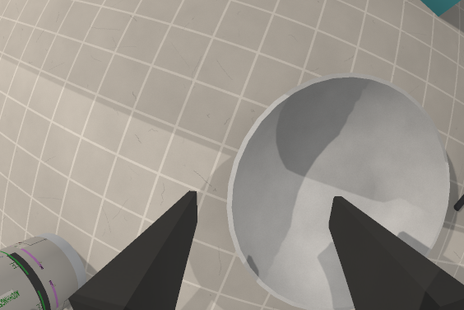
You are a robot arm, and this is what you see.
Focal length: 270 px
After a 0.14 m push forward along its pointing axis, is the end effector still shy of the bowl @ (322, 162)? Format: JSON Answer: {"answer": false}
What horizontal-and-vertical displacement aligns the gripper with the bottle @ (10, 282)? Report lengths in metres. Format: JSON Count right and up as positive. Answer: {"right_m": -0.160, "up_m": -0.061}
Robot, how far are your fingertips from point (423, 137)? Report lengths in metres. Format: JSON Answer: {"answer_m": 0.138}
to get to point (267, 56), which way does the gripper go and how far on each axis
Report lengths in metres. Format: JSON Use signs: + is right and up and forward. Answer: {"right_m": 0.007, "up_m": 0.071, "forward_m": 0.109}
Is the gripper to the left of the bowl @ (322, 162) in the image? Format: JSON Answer: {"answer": true}
Please tell me the depth of the bottle @ (10, 282) as seen from the camera. Report lengths in metres. Format: JSON Answer: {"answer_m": 0.106}
